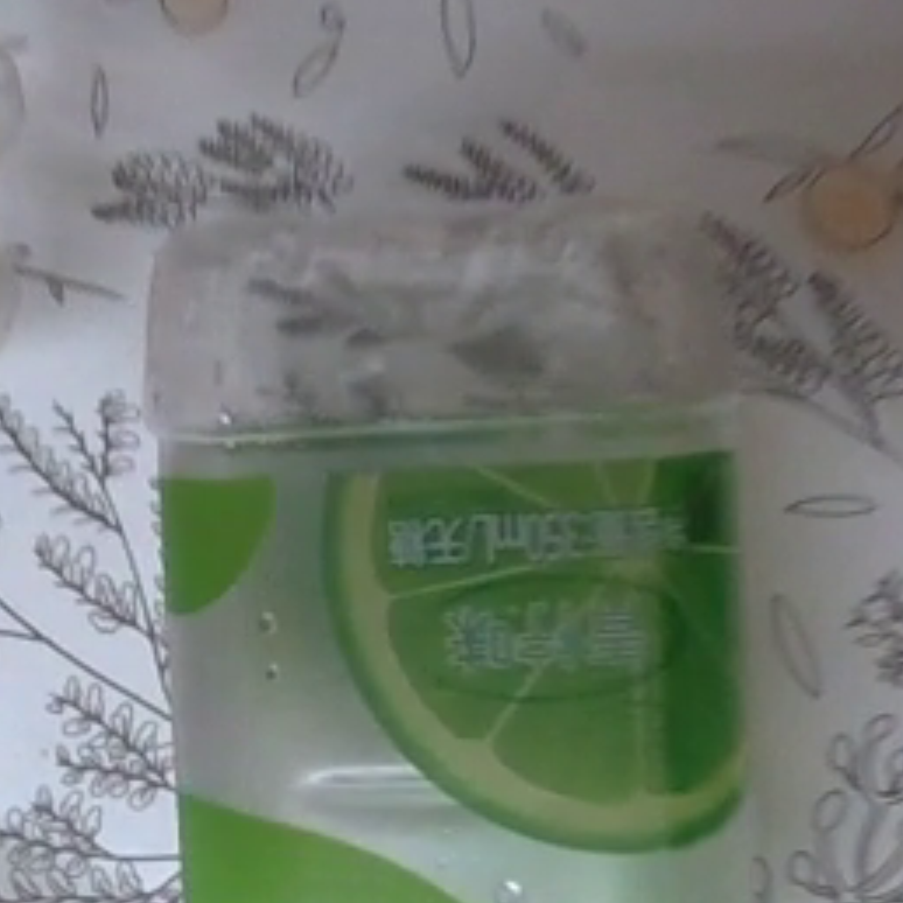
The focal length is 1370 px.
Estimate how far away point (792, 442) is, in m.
0.176
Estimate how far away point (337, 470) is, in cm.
12.3
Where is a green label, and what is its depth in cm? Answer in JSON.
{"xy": [537, 610], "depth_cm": 12.2}
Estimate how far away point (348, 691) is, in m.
0.123
